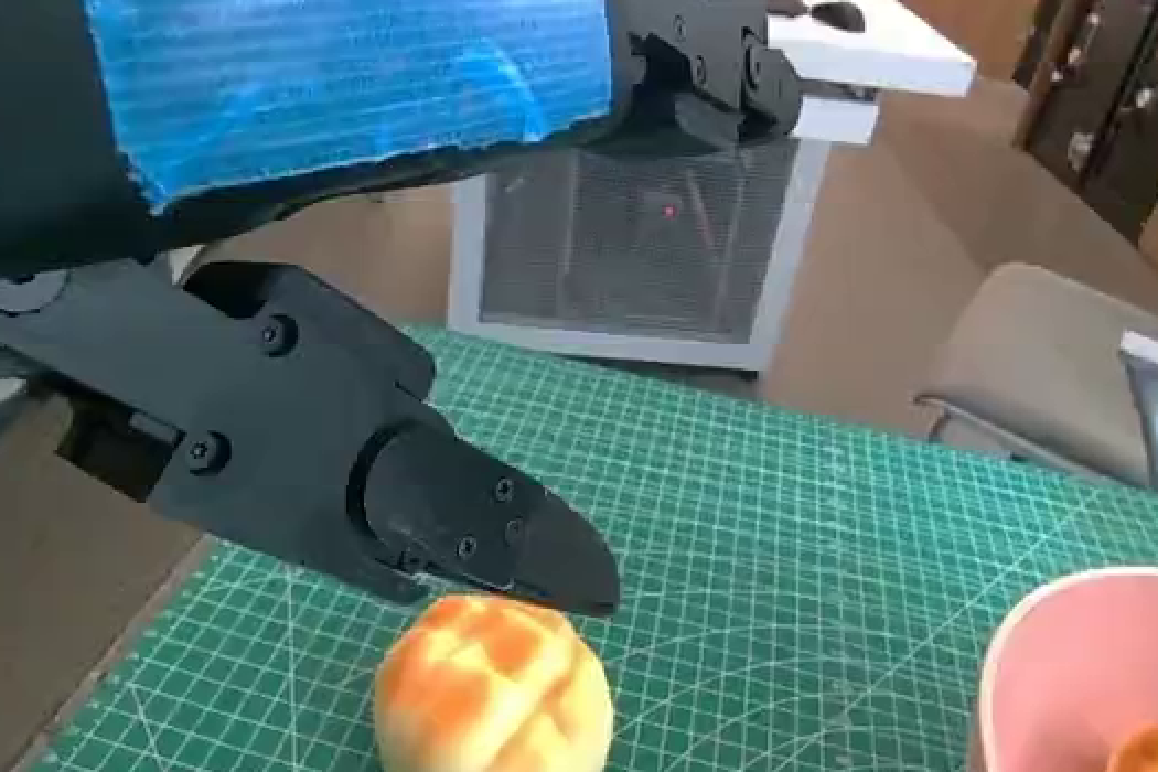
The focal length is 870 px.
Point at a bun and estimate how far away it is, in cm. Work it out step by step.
Location: (492, 698)
Endpoints: (373, 698), (612, 698)
Size in pixels = 612 − 373 = 239 px
Physical size ≈ 7.8 cm
Depth = focal length × physical size / size in pixels = 870 × 7.8 / 239 = 28.4 cm
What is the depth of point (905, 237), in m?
2.59
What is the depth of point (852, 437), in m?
0.49
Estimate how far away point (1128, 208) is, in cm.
275.2
